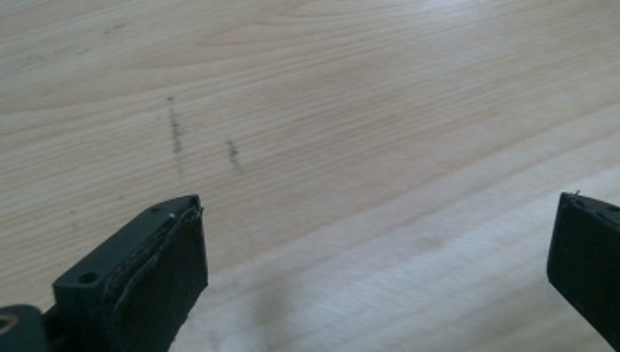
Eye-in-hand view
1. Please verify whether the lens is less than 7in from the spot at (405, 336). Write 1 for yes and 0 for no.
1
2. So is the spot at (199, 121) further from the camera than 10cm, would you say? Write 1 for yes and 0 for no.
1
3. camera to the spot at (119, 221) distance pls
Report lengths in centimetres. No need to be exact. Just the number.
14
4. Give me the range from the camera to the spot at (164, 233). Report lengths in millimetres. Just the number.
77
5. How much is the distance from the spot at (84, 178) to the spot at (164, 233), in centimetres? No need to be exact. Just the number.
10
